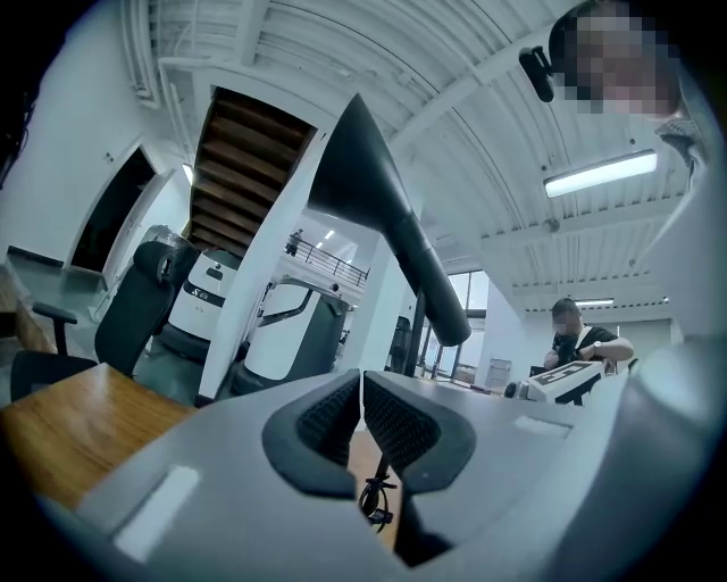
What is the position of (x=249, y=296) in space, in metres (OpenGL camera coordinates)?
(-0.875, -0.050, -1.181)

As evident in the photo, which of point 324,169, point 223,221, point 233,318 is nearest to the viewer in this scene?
point 324,169

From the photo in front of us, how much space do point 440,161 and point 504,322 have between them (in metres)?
5.56

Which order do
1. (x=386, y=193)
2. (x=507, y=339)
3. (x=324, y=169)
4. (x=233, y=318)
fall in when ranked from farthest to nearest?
(x=507, y=339) → (x=233, y=318) → (x=386, y=193) → (x=324, y=169)

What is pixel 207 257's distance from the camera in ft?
4.25

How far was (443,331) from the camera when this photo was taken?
0.611 ft

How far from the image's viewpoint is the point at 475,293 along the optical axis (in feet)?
20.13

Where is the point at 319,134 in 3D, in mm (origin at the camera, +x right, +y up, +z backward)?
(-481, 1721, -1489)

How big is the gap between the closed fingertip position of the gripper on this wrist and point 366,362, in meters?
1.01

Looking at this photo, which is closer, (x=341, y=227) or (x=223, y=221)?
(x=223, y=221)

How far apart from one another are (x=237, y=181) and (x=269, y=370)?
2.20m

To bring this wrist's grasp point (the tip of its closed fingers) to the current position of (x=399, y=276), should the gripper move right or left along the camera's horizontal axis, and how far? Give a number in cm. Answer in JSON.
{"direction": "right", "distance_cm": 25.7}

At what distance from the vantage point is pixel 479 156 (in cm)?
123.9

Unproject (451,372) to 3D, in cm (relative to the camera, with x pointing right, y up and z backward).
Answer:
(331.6, -310.7, -566.7)

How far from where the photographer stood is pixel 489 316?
17.038ft

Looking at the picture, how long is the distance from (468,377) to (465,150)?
21.240 feet

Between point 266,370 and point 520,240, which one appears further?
point 520,240

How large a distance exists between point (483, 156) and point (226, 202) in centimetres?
317.0

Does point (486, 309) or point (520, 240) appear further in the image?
point (486, 309)

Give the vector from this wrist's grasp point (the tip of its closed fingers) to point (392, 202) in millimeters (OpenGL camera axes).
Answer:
(21, 140, -49)

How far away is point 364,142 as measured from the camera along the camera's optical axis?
122 mm

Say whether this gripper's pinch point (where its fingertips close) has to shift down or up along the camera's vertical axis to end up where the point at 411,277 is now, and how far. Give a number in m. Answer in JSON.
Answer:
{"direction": "up", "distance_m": 0.067}

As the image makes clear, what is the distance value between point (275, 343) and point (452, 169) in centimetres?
238.6

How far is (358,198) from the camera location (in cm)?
14.9

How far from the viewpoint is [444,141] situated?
1252mm

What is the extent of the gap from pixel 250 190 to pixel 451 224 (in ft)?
8.62

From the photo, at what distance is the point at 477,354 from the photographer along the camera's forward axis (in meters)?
5.21
